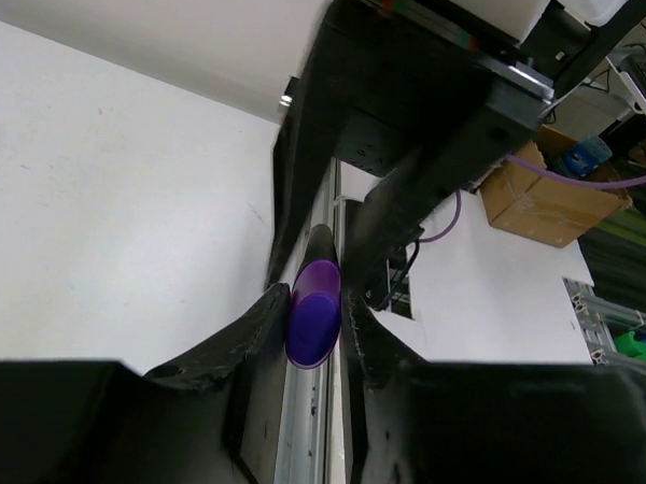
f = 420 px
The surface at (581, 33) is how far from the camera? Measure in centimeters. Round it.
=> 40
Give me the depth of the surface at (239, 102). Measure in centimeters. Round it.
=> 81
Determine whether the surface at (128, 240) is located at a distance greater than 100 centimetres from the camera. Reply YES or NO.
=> NO
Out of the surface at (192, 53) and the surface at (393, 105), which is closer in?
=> surface at (393, 105)
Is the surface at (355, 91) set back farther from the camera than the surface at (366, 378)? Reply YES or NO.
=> YES
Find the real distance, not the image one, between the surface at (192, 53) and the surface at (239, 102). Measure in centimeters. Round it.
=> 12
